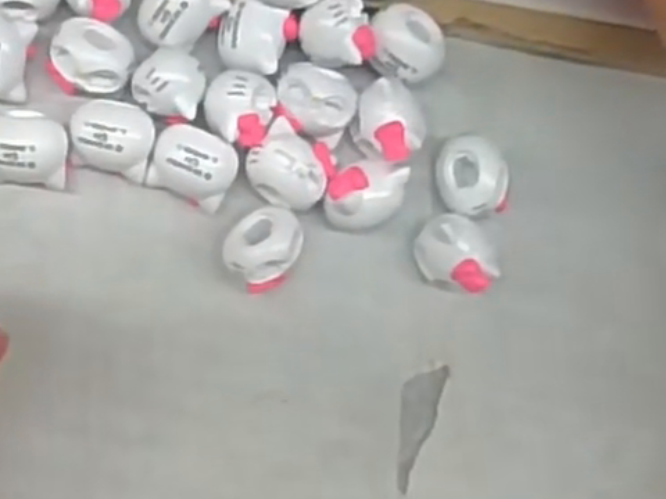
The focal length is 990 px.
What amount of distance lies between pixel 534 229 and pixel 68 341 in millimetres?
154

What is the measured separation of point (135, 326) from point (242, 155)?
0.061 meters

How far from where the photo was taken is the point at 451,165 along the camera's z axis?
0.315m

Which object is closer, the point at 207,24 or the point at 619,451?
the point at 207,24

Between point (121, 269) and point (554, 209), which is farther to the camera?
point (554, 209)

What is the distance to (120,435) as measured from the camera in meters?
0.284

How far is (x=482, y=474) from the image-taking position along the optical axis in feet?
1.037

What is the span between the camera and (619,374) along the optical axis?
0.337m

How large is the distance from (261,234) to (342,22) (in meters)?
0.066

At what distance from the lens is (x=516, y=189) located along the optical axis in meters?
0.335

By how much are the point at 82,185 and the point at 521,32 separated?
0.145 meters

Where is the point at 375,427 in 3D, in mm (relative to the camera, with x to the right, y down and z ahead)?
(12, 55, 309)

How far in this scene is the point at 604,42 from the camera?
0.336 m

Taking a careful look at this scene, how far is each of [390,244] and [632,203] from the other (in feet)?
0.267

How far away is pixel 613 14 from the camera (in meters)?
0.334

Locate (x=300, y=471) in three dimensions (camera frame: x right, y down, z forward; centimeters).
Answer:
(-1.1, 6.8, 29.9)

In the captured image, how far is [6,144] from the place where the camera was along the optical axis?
0.900 feet

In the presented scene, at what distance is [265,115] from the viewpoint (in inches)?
11.73

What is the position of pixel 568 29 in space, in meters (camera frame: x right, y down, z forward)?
(0.071, -0.068, 0.333)

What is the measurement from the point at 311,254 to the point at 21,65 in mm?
105
